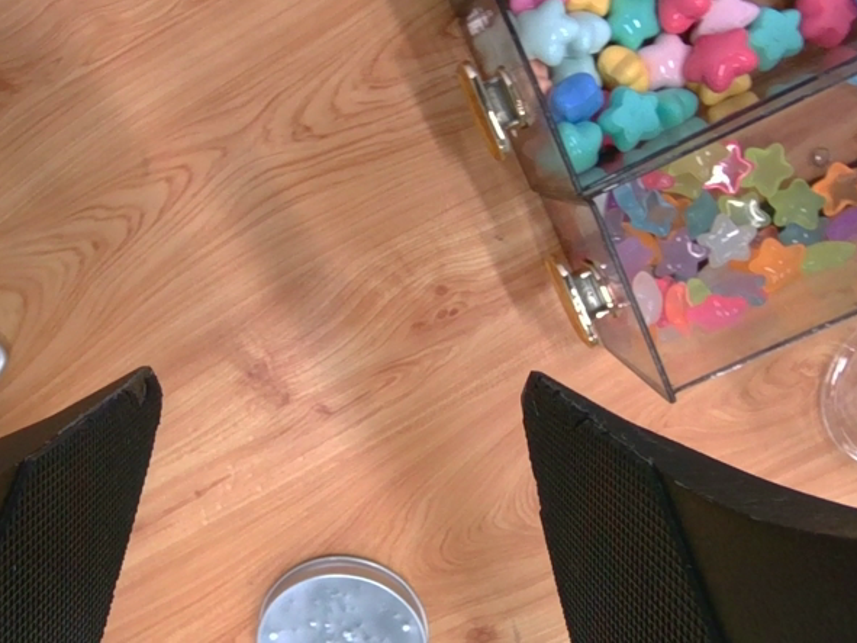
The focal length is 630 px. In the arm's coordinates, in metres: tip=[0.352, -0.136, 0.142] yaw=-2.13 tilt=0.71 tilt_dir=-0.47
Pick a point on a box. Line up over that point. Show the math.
Box: pixel (751, 222)
Going straight down, the gripper lands at: (364, 290)
Offset right in the image ≈ 0.162 m
Offset up in the image ≈ 0.034 m
Image right, in the arm's axes = (cos(yaw), sin(yaw)) = (cos(-2.13), sin(-2.13)) = (-0.531, -0.848)
Image up, in the arm's axes = (-sin(yaw), cos(yaw)) = (0.848, -0.531)
Move = offset right × image right + offset up × image up = 0.162 × (-0.531, -0.848) + 0.034 × (0.848, -0.531) = (-0.057, -0.155) m
Goal = tip + move = (0.352, -0.136) + (-0.057, -0.155) = (0.295, -0.291) m
Length of the move = √((-0.057)² + (-0.155)²) = 0.165 m
Lined up before moving (within 0.02 m)? 0.165 ≥ 0.02, so no
